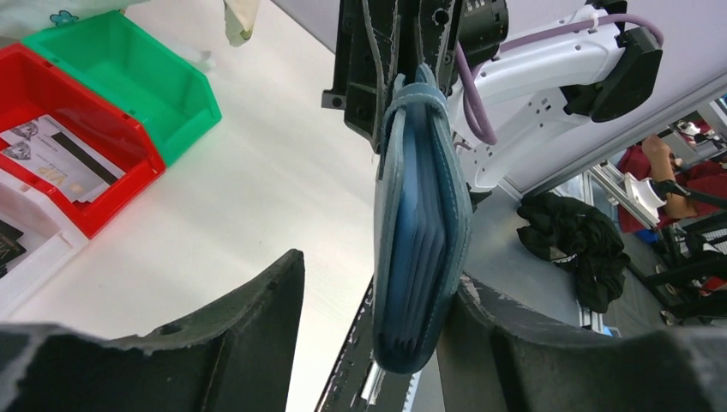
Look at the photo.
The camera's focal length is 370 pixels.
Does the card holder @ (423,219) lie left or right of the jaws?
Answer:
right
